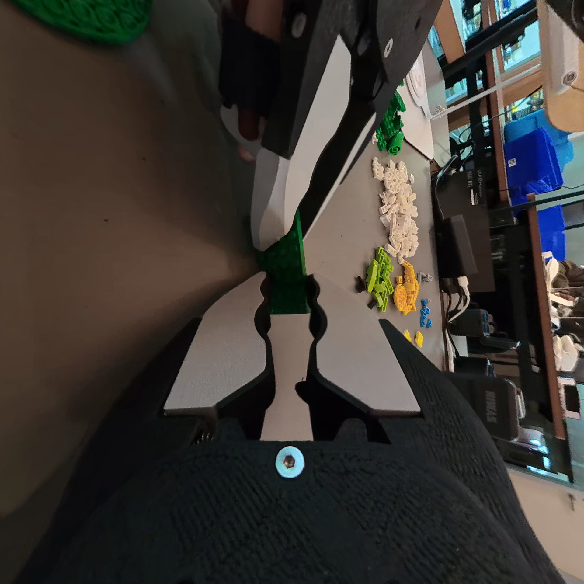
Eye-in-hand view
**Using depth, how far is the tabletop at pixel (347, 221) from the surface at (392, 134)?**
15.7 cm

**Using depth, how far is the surface at (263, 419) from the black box at pixel (474, 189)?**
59.9 cm

**Using depth, how far is the black case at pixel (493, 407) from the blue bin at pixel (533, 158)?**
166.6 cm

**Using depth, how far is the surface at (306, 212) from the surface at (171, 449)?**
12.5 cm

**Using depth, how far is the surface at (356, 375) from the surface at (268, 436)?**
10.3 cm

**Which object, the black case at pixel (493, 407) or the black box at pixel (474, 189), has more distance to the camera?**
the black box

**What's the depth to the surface at (392, 134)?**
29.7 cm

**Looking at this photo, is the blue bin at pixel (533, 158) farther from the camera than the tabletop at pixel (347, 221)?**
yes

